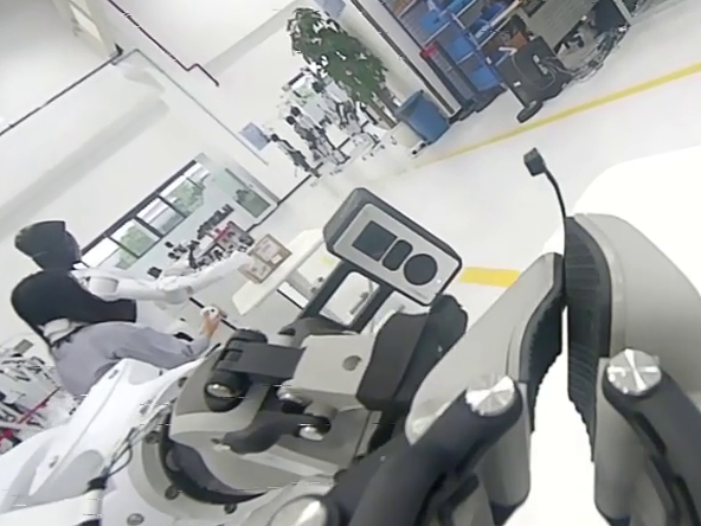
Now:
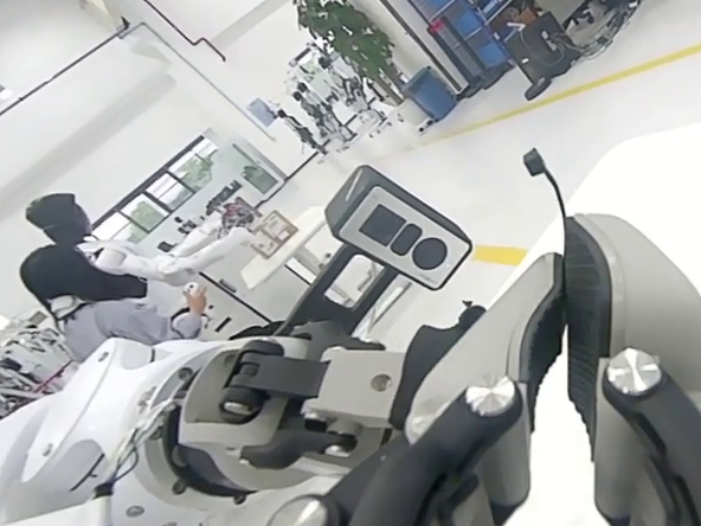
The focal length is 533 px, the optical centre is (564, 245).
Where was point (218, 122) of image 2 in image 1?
[210, 147]
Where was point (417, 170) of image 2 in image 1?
[410, 193]
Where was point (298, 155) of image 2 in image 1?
[291, 179]
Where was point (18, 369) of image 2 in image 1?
[2, 398]
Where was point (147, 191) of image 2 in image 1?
[138, 216]
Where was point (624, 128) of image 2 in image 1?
[615, 149]
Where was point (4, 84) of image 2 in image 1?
out of view
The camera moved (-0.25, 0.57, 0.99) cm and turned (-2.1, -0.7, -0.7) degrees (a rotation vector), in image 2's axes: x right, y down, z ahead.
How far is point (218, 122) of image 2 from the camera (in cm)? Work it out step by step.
In image 1: (210, 147)
Lens distortion: small
With the camera's turn undone = (210, 147) rotated by (2.1, 0.7, 0.7) degrees = (218, 123)
Disparity in y = 123 − 122 = 1 px, too small to triangulate
Depth ≈ 598.8 cm
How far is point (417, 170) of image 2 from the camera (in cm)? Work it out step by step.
In image 1: (410, 193)
Lens distortion: small
With the camera's turn undone = (410, 193) rotated by (2.1, 0.7, 0.7) degrees = (417, 172)
Disparity in y = 172 − 170 = 2 px, too small to triangulate
Depth ≈ 465.9 cm
